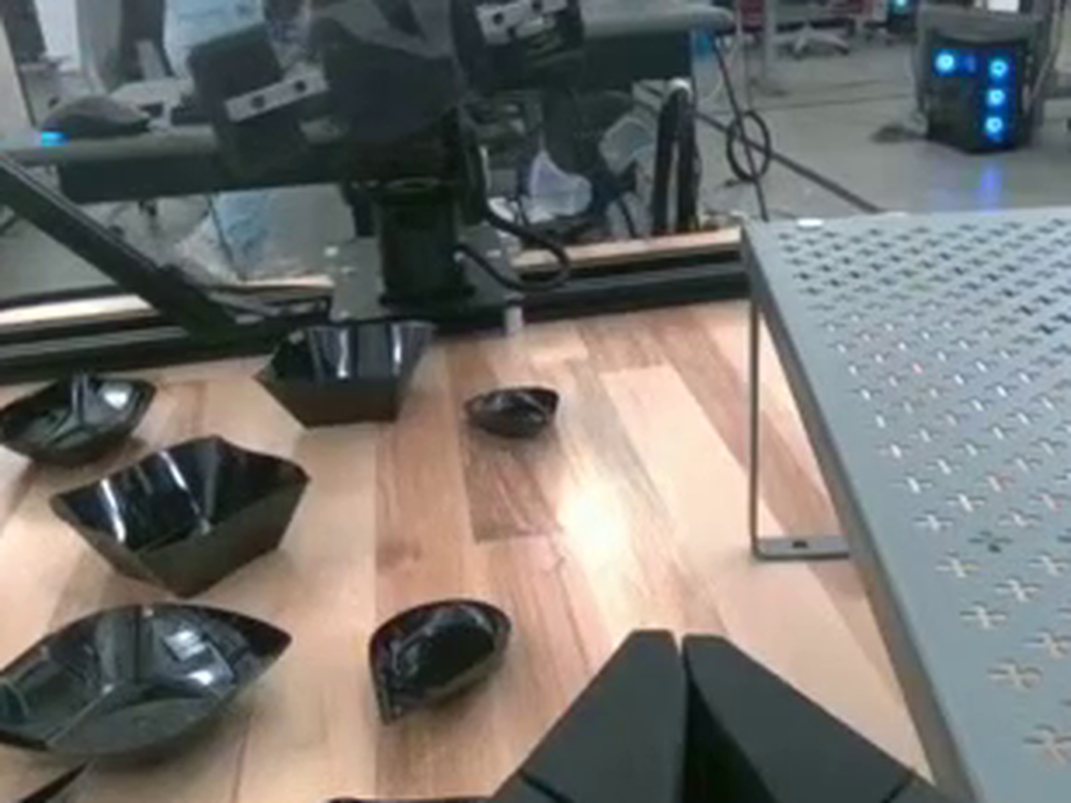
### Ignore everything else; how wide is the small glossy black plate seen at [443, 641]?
5.4 centimetres.

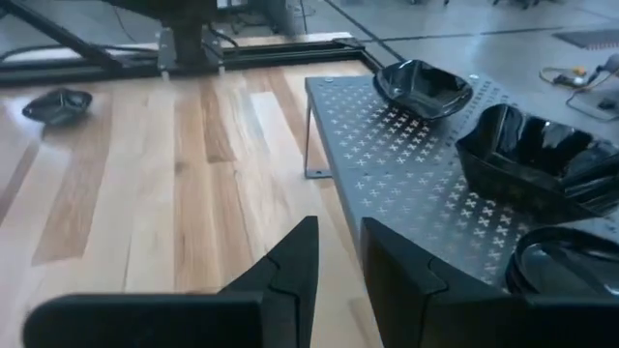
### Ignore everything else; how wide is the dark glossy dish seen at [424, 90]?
8.1 centimetres.

